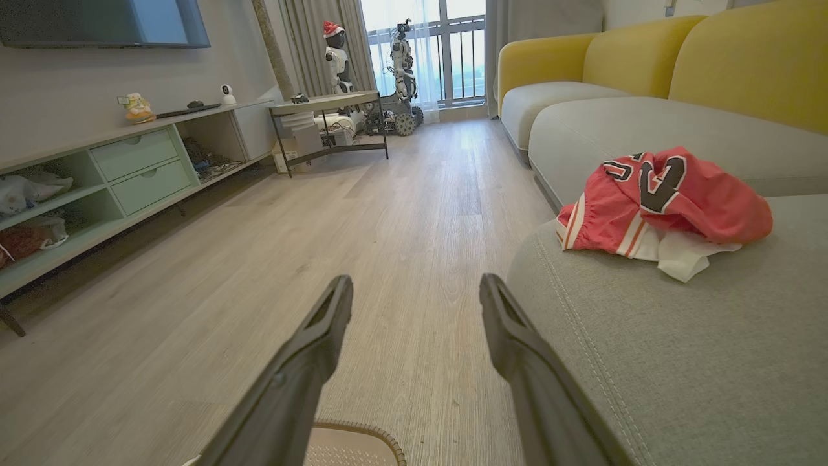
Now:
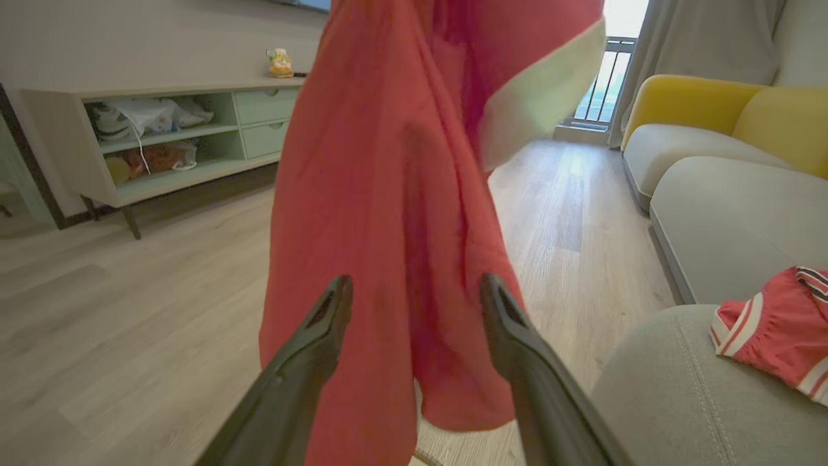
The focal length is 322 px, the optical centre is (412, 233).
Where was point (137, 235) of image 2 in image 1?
[20, 332]
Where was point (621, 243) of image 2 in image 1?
[515, 194]
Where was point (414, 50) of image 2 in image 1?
moved
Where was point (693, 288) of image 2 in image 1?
hidden
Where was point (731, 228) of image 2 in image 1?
[582, 155]
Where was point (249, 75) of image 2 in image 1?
[105, 126]
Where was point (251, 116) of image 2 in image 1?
[117, 170]
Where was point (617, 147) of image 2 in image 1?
[496, 116]
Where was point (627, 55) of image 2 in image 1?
[481, 32]
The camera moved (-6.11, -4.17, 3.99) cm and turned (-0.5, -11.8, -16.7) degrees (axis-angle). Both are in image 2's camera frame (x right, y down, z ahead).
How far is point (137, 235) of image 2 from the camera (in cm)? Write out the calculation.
Same point in image 1: (20, 332)
Lens distortion: too large to triangulate
Depth by eye ≈ 121.9 cm
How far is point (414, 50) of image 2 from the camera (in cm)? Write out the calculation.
Same point in image 1: it moved, so can't triangulate
Depth by eye ≈ 12.0 cm
